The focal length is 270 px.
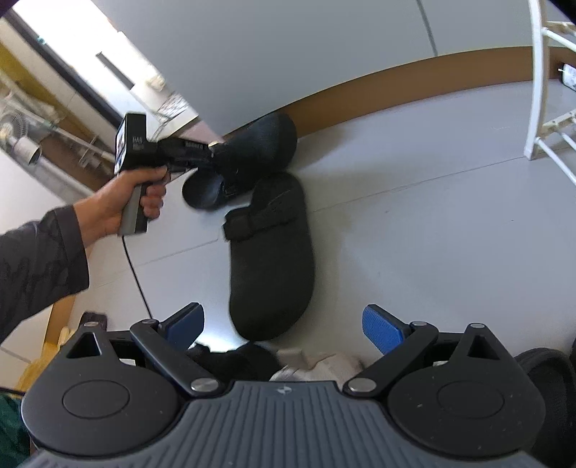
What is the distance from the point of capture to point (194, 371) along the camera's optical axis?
0.197 ft

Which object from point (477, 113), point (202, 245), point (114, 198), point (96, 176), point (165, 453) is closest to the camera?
point (165, 453)

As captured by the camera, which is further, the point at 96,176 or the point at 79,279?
the point at 96,176

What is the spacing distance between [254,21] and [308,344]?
0.50m

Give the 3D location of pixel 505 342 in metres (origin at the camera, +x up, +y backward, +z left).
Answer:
(-0.104, -0.193, -0.227)

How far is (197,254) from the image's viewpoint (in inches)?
20.39

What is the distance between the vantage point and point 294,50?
0.37 meters

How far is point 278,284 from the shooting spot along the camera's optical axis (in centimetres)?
32.6

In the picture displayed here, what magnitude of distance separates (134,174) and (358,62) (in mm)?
406

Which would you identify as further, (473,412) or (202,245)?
(202,245)

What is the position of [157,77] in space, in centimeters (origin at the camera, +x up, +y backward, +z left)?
(157.4, -196.7, 123.8)

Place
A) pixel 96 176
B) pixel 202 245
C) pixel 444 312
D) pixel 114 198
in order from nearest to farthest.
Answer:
pixel 444 312, pixel 114 198, pixel 202 245, pixel 96 176

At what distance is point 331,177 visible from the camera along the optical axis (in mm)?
440

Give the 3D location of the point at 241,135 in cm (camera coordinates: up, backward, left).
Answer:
(20.1, -46.6, 8.5)

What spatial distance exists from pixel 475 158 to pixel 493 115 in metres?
0.13

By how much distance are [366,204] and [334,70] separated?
0.25 m

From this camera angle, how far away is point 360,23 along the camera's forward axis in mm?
312

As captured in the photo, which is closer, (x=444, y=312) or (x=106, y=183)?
(x=444, y=312)

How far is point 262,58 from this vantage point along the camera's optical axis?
387 millimetres

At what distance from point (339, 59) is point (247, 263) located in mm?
375

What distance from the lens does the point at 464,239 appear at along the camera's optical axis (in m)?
0.27

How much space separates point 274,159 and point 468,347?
0.45 metres

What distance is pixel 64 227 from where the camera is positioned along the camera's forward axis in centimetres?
24.5
